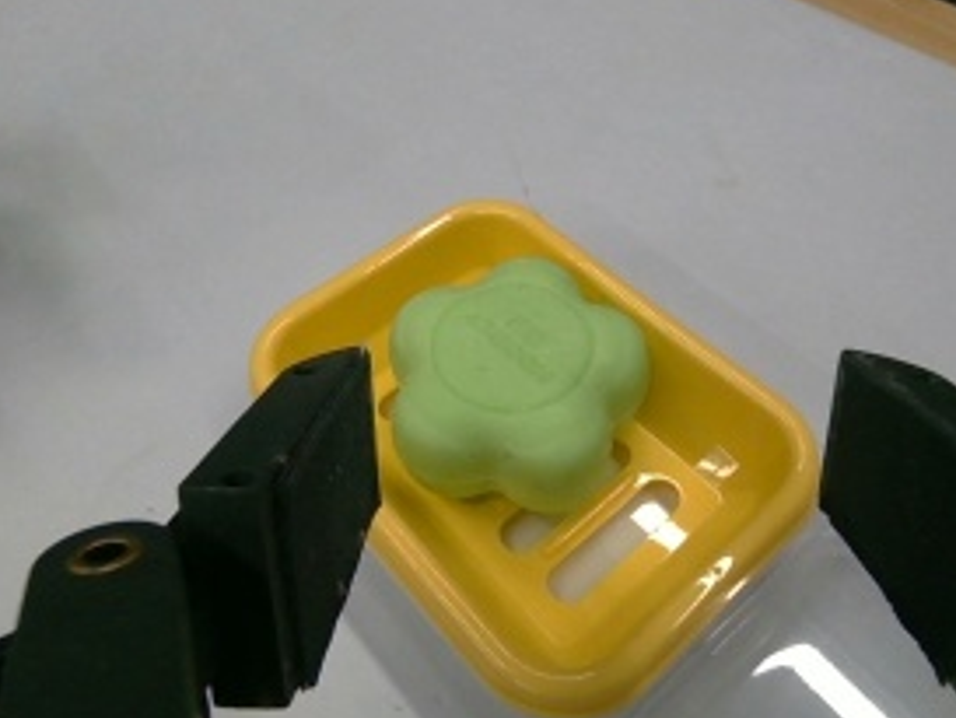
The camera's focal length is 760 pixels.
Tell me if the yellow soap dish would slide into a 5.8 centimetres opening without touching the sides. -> no
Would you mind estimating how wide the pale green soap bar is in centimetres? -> 5.9
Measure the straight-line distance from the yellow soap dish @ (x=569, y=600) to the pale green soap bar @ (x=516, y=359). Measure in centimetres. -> 6.0
